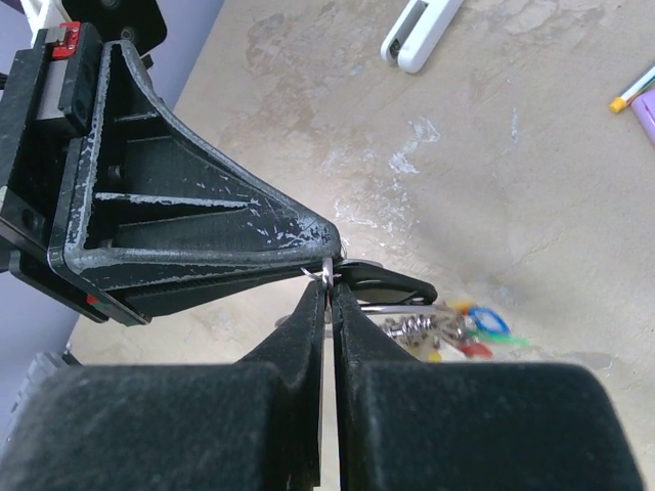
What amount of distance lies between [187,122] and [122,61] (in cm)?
40.8

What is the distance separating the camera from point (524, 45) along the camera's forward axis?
365mm

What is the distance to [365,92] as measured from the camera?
428 mm

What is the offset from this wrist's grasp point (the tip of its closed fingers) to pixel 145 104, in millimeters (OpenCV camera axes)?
(-71, -72, 2)

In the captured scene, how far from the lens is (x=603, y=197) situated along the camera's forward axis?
32.0 cm

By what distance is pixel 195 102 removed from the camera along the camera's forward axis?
0.539 metres

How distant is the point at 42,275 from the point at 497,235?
0.327m

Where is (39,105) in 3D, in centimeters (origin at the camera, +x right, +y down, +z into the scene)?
(-9.6, -4.7, 12.9)

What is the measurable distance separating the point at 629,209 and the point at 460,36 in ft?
0.737

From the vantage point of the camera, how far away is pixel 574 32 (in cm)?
34.8

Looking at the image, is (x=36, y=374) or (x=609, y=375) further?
(x=36, y=374)

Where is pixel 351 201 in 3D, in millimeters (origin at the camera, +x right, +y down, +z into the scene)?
(18, -51, 416)

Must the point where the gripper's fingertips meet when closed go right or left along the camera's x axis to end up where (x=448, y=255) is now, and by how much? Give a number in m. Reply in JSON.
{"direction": "right", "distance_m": 0.105}

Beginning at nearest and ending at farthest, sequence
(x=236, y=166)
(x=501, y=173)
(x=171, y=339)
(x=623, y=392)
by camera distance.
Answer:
(x=236, y=166) → (x=623, y=392) → (x=501, y=173) → (x=171, y=339)

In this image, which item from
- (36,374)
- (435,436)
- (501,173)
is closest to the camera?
(435,436)

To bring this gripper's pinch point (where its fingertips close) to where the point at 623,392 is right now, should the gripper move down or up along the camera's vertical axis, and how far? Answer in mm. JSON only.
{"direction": "down", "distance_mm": 90}

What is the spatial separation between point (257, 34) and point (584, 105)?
0.388 metres

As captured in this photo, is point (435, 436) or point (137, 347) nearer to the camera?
point (435, 436)

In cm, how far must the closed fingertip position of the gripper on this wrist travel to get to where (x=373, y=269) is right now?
1.9

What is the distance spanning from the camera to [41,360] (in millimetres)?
588

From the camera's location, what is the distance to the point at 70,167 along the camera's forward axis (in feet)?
0.420

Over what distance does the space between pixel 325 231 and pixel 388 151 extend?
0.290m

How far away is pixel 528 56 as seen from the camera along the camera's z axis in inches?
14.25

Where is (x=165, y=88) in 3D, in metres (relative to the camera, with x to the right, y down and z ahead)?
(-0.238, -0.229, 0.562)

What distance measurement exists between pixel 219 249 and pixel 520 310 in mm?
283

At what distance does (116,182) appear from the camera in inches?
5.42

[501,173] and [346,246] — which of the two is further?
[346,246]
